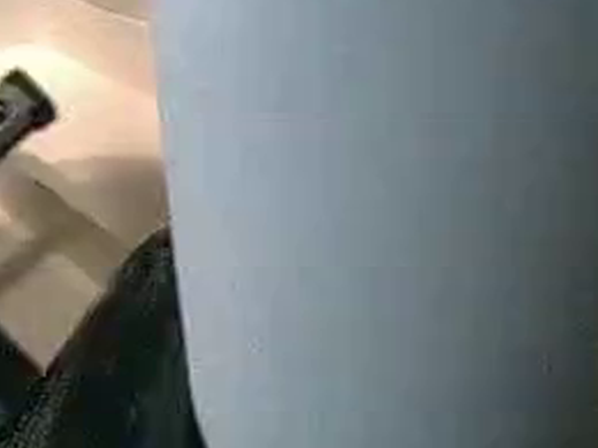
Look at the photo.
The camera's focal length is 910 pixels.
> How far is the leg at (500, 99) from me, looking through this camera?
4.8 cm, roughly.
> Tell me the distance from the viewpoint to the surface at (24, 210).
Somewhere near 33.0 cm.
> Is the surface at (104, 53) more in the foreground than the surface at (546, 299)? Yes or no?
no
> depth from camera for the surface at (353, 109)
The surface at (353, 109) sits about 5.1 cm away.
